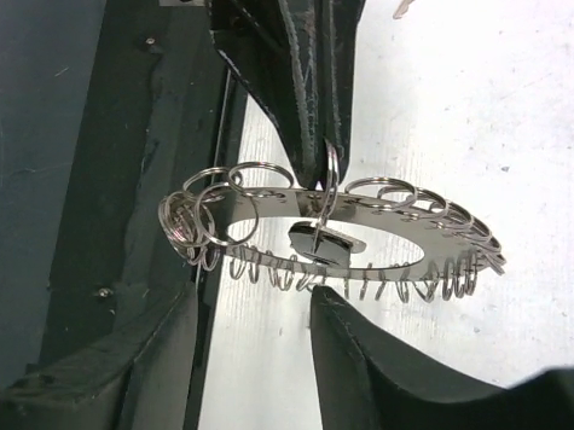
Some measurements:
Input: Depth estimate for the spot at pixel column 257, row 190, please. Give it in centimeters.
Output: 15.3
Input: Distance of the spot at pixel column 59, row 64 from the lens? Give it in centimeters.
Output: 47.0
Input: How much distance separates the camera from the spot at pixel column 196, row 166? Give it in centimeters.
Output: 42.6
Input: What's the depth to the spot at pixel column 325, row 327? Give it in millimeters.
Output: 119
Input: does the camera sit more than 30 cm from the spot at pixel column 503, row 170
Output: Yep
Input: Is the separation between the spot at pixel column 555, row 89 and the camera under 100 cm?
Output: Yep
